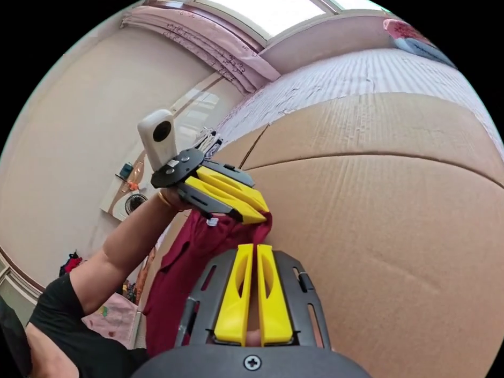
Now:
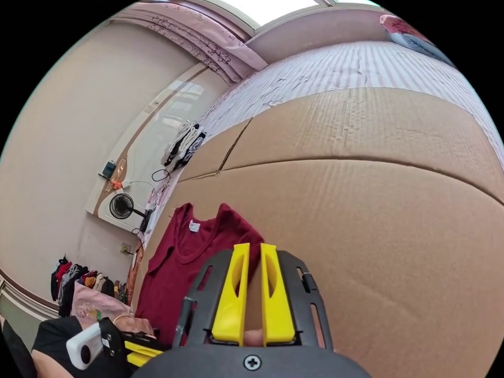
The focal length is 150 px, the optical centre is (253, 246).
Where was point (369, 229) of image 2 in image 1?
[385, 212]
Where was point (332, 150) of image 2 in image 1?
[346, 147]
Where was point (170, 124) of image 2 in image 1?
[186, 133]
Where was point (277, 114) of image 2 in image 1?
[293, 119]
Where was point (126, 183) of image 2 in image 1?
[142, 184]
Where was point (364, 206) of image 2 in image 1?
[379, 192]
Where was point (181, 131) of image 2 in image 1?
[198, 137]
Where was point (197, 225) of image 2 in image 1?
[215, 220]
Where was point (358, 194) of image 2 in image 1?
[373, 183]
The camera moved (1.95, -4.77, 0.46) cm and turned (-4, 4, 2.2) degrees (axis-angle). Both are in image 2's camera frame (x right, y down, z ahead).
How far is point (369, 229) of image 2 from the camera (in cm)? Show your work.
Match in image 1: (385, 212)
Lens distortion: too large to triangulate
Depth ≈ 17.6 cm
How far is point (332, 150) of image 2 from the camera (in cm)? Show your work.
Match in image 1: (346, 147)
Lens distortion: too large to triangulate
Depth ≈ 25.3 cm
